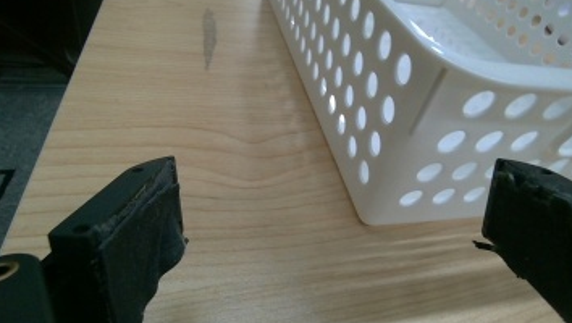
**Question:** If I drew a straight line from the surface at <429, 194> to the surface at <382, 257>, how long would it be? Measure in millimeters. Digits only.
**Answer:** 31

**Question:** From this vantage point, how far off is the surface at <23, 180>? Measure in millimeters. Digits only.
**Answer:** 885

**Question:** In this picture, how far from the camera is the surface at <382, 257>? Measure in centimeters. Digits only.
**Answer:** 13.6

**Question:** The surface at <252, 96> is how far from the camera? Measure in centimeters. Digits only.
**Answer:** 20.1

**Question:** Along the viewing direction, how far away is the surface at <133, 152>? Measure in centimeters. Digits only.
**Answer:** 15.6

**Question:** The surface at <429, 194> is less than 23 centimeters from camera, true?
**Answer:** yes

